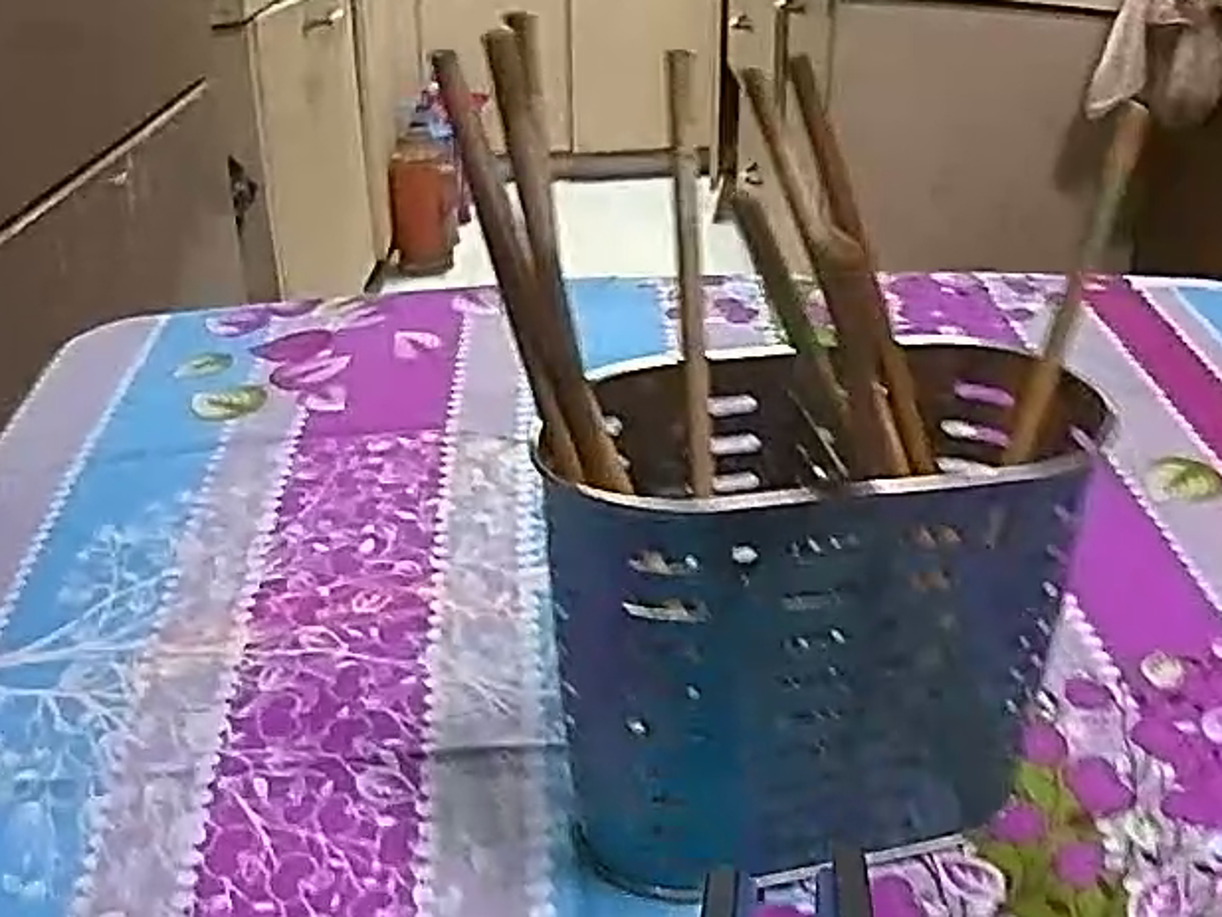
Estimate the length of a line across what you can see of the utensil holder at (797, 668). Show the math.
Real size ≈ 13.5 cm
Edges: (560, 636), (1063, 590)
Size in pixels = √((1063 − 560)² + (636 − 590)²) = 505 px
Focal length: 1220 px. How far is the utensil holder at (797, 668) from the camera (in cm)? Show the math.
Distance from the camera = focal length × real size / size in pixels = 1220 × 13.5 / 505 = 32.6 cm
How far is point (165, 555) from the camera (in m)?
0.49
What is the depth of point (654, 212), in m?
2.98
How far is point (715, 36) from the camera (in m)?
2.93
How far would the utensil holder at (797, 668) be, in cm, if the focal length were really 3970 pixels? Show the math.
Distance from the camera = focal length × real size / size in pixels = 3970 × 13.5 / 505 = 106.1 cm
